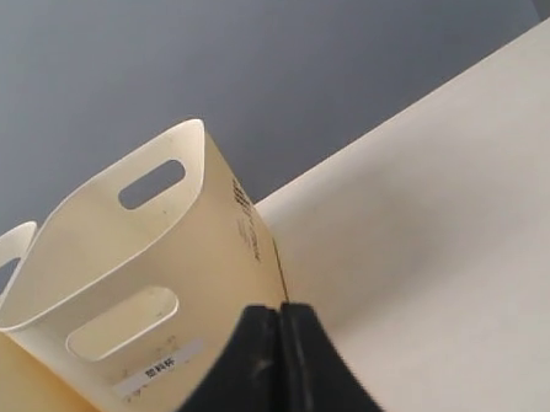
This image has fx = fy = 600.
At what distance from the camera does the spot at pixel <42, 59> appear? 90.3 centimetres.
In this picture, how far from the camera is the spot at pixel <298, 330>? 10.4 centimetres.
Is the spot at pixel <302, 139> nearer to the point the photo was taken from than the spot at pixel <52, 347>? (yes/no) No.
